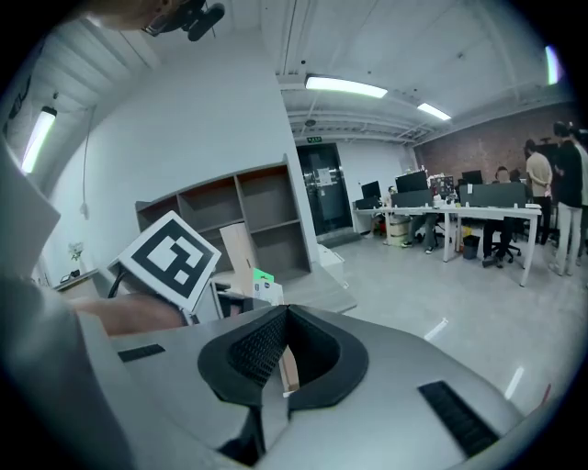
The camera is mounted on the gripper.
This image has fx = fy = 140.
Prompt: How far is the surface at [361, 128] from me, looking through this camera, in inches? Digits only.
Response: 107.1

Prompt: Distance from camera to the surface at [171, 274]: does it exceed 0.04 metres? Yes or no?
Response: yes

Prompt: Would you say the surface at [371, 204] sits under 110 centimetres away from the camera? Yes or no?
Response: no

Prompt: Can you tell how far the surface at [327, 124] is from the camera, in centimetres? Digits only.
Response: 254.4

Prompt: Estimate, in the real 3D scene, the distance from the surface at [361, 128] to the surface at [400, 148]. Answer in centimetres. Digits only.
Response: 174.4

